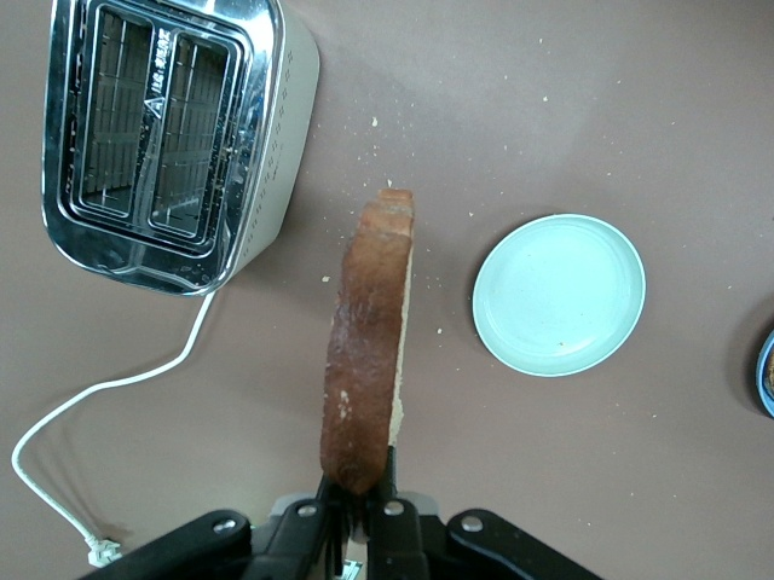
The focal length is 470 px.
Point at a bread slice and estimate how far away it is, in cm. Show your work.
Position in the image: (360, 410)
Opposite edges: (330, 338), (402, 344)
Apparent size = √((402 − 330)² + (344 − 338)²) = 72 px
Actual size ≈ 1.9 cm
Distance from the camera = focal length × actual size ÷ apparent size = 470 × 1.9 ÷ 72 = 12.4 cm
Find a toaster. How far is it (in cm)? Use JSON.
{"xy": [178, 99], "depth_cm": 33.6}
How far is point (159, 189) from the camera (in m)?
0.352
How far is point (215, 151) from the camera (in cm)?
33.6
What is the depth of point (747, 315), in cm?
56.5
